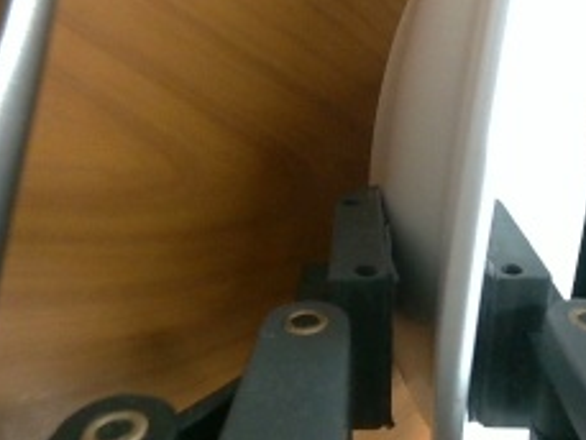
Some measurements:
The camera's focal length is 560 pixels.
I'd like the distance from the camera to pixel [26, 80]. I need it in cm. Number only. 8
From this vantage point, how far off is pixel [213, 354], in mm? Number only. 121
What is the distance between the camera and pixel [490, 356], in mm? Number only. 74
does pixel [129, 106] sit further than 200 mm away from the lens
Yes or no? no
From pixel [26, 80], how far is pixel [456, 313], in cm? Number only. 6
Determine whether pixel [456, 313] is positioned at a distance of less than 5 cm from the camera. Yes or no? no
